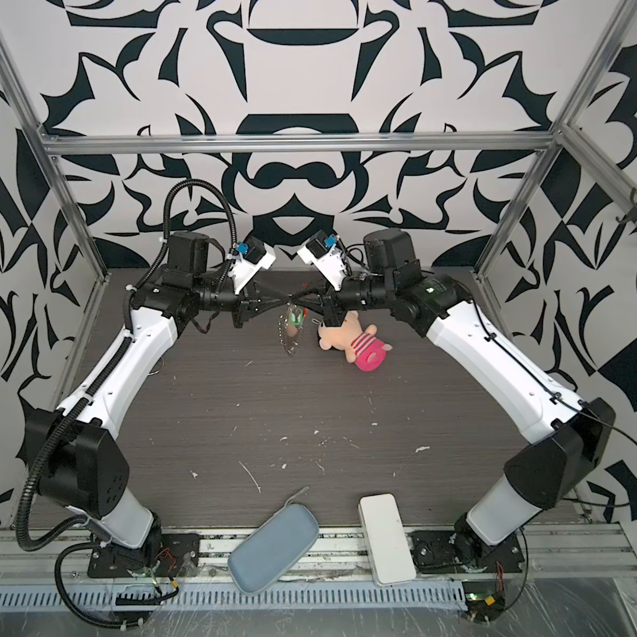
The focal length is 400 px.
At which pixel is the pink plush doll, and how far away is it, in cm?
(362, 348), 98.7 cm
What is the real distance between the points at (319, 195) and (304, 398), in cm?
54.3
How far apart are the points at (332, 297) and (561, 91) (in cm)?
76.5
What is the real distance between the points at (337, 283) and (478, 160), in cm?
65.1
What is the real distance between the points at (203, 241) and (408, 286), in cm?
32.2
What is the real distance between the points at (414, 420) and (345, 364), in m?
0.207
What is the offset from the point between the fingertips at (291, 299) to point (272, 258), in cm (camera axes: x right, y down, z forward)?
-3.4, -6.4, -7.9
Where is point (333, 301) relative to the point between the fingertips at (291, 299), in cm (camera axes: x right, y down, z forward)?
6.3, 0.6, -8.8
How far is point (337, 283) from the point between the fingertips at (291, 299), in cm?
11.0
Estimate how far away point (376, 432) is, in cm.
91.5
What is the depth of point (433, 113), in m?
0.935
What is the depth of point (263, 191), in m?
1.090
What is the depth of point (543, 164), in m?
0.994
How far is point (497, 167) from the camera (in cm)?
103.8
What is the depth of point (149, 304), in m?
0.572
